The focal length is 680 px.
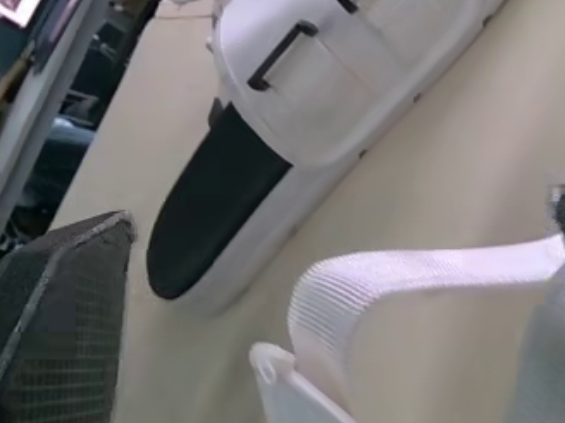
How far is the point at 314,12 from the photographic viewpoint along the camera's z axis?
0.852 ft

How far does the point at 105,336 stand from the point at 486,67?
206mm

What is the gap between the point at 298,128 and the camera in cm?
27.9

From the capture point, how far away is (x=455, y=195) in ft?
0.786

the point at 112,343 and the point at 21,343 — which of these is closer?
the point at 21,343

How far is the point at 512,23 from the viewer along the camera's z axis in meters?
0.252

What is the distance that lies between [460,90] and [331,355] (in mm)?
142

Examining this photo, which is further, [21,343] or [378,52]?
[378,52]

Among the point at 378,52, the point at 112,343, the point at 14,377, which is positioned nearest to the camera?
the point at 14,377

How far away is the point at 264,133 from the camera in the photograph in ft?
0.921

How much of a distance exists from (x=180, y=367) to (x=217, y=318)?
0.114ft

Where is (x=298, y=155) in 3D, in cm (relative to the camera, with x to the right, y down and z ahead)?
(0.7, -2.4, 28.5)

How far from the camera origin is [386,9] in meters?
0.255

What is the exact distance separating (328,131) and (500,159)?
7.7 centimetres

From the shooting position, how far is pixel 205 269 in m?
0.319

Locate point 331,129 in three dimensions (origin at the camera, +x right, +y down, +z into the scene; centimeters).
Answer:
(2.0, -3.4, 27.9)

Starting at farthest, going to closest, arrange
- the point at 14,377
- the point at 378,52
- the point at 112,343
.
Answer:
the point at 378,52, the point at 112,343, the point at 14,377

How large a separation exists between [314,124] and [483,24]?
0.258 feet

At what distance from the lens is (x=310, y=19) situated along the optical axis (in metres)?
0.261

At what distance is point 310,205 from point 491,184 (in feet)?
0.315

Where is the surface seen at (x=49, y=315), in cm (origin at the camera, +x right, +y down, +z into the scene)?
(-2.5, 1.1, 7.3)

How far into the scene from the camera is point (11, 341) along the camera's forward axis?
6.7cm
